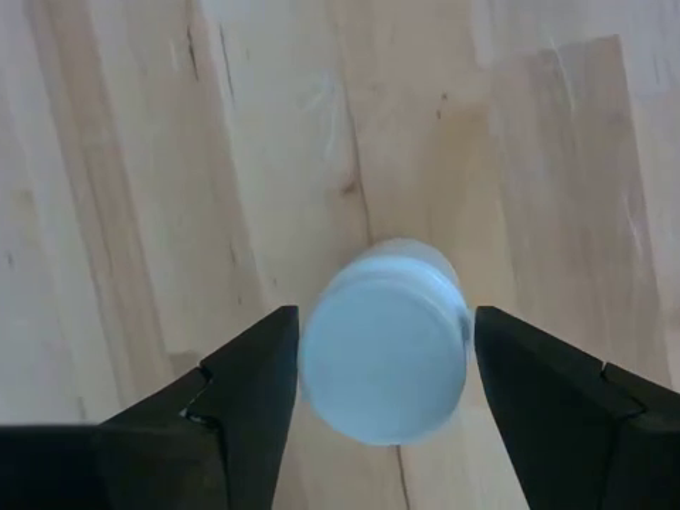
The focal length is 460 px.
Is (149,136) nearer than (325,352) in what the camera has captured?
No

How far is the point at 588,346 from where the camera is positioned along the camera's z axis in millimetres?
151

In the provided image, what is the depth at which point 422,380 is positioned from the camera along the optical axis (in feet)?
0.305

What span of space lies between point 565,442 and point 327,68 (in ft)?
0.436

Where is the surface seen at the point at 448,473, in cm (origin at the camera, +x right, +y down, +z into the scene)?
(3.9, 7.9, 16.5)

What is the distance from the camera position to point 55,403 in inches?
7.68

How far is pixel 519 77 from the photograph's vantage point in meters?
0.145

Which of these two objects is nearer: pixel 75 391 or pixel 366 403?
pixel 366 403

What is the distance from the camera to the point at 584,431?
6.5cm

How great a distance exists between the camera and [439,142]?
0.501ft

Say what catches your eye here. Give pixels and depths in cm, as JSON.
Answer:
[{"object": "bottle", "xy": [384, 347], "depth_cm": 9.3}]

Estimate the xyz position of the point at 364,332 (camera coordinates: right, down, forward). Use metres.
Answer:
(0.005, 0.015, 0.093)

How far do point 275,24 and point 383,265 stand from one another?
4.22 inches

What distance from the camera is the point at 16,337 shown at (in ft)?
0.640

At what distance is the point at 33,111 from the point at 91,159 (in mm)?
31

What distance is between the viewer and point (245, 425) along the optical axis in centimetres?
6.8

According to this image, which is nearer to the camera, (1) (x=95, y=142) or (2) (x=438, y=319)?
(2) (x=438, y=319)

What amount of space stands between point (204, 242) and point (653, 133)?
155mm
